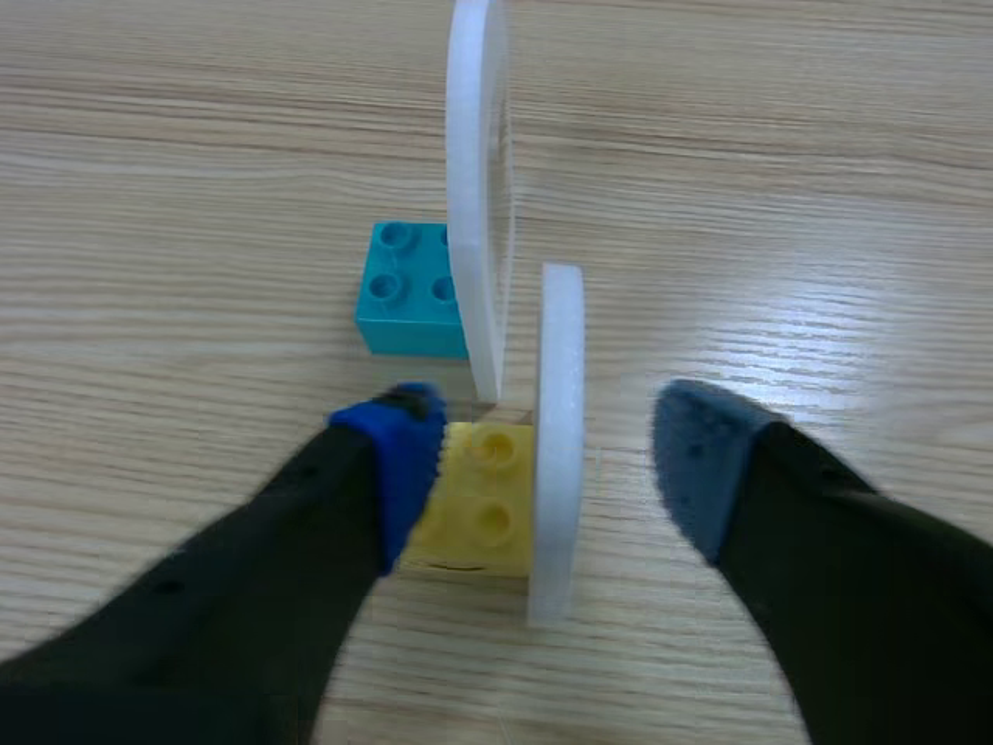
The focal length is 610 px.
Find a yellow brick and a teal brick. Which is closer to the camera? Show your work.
Yellow brick: pixel (481, 502), depth ≈ 13.0 cm
Teal brick: pixel (408, 292), depth ≈ 15.6 cm
Depths: 13.0 < 15.6
Answer: yellow brick
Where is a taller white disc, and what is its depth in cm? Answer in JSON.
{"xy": [478, 187], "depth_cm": 10.1}
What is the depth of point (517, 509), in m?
0.13
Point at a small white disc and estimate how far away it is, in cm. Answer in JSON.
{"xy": [557, 452], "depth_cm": 9.2}
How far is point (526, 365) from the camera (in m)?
0.17
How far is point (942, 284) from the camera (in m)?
0.18
